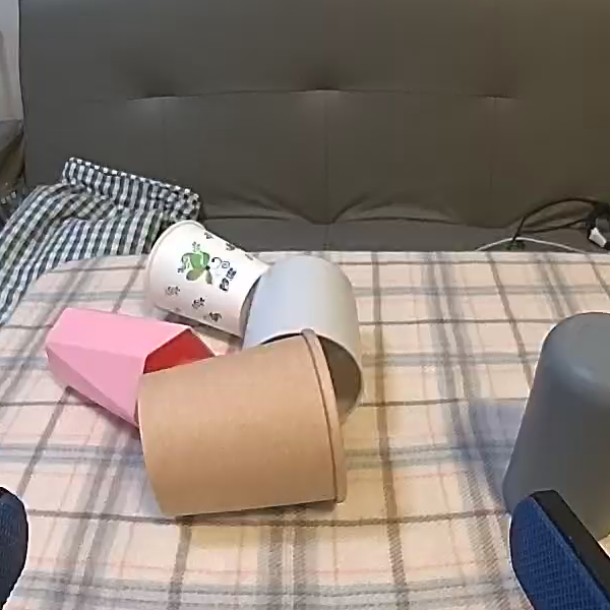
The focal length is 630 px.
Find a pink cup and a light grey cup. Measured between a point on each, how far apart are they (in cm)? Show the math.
Pink cup: pixel (113, 358), depth ≈ 34.4 cm
Light grey cup: pixel (303, 311), depth ≈ 34.9 cm
Difference in the image plane ≈ 11.0 cm
Depth difference = 34.9 − 34.4 = 0.5 cm
Distance = √(difference in the image plane² + depth difference²) = √(11.0² + 0.5²) = 11.0 cm
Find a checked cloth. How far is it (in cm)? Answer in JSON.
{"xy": [77, 234], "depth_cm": 93.9}
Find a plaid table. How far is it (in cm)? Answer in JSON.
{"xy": [391, 570], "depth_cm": 27.7}
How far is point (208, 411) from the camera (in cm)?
27.5
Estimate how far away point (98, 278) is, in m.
0.533
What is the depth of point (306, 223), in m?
1.086
